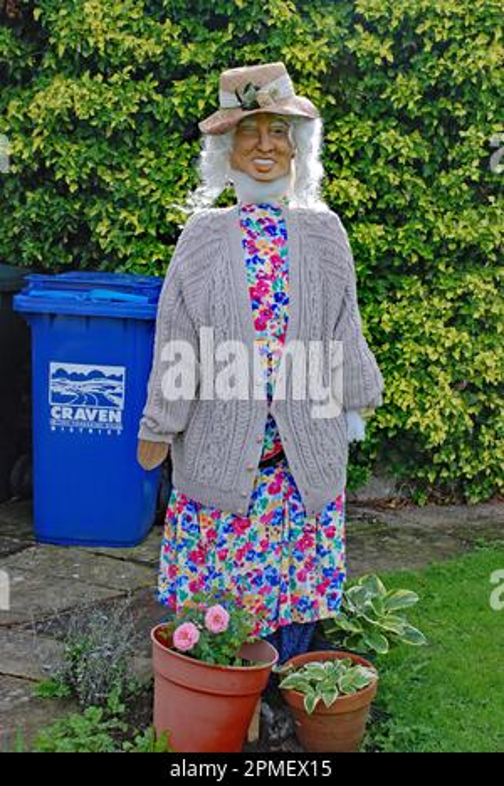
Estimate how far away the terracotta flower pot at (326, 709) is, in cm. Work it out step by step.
Edges: (328, 651), (328, 752)
True span ≈ 28.7 cm
Span in the image = 752 - 651 = 101 px
Focal length ≈ 1200 px
Depth = focal length * true span / span in the image = 1200 * 28.7 / 101 = 341.0 cm
